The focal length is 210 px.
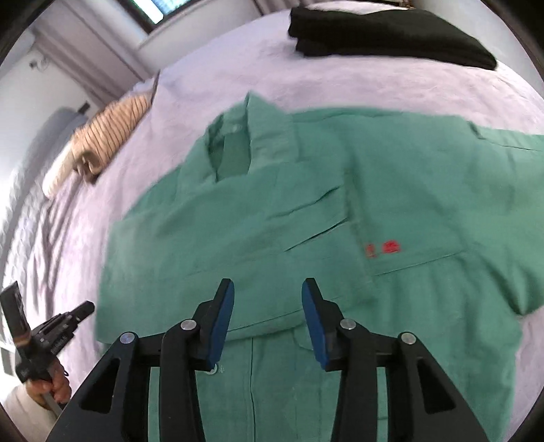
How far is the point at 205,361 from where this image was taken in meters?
0.061

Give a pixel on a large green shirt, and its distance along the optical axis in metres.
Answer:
[307, 203], 0.160 metres

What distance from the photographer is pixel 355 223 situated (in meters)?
0.144

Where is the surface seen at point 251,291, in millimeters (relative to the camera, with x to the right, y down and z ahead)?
(-16, 54, 154)

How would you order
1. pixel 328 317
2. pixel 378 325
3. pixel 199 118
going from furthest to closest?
pixel 199 118
pixel 378 325
pixel 328 317

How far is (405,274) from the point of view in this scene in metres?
0.118

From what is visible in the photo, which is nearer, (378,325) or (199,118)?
(378,325)

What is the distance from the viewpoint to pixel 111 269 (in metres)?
0.241

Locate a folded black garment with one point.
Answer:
[393,32]

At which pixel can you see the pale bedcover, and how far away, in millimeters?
(211, 76), 425 millimeters

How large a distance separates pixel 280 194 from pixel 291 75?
237mm

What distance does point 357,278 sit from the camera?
12.9cm

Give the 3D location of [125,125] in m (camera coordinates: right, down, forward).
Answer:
(-0.483, -0.324, 0.523)

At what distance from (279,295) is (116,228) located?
27.6 centimetres

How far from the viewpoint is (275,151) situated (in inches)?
7.63

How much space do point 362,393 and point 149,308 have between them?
218 millimetres

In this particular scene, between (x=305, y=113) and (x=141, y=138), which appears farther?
(x=141, y=138)

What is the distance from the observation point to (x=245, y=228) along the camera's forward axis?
17.4 cm

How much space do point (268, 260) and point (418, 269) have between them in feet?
0.362

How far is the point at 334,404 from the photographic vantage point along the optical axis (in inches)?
3.74
